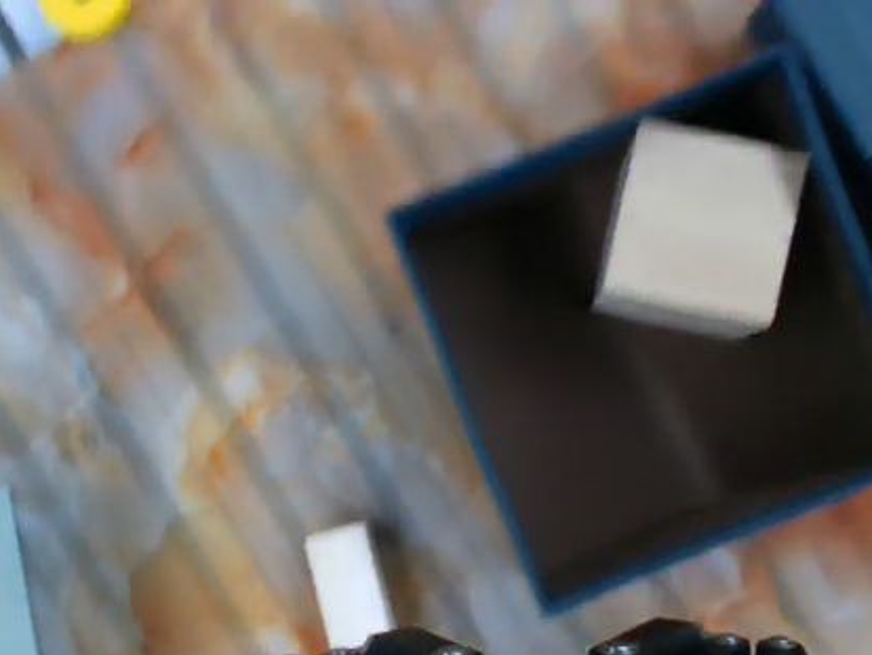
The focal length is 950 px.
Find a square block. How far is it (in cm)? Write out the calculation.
Position in the image: (706, 213)
Endpoints: (616, 212), (787, 250)
Apparent span = √((787 − 616)² + (250 − 212)²) = 175 px
Physical span ≈ 6.0 cm
Depth = focal length × physical span ÷ apparent span = 950 × 6.0 ÷ 175 = 32.6 cm
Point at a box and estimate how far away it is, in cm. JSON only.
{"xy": [664, 439], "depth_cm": 38.9}
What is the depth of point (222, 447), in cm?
39.0
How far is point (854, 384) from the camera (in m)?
0.383
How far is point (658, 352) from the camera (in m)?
0.388
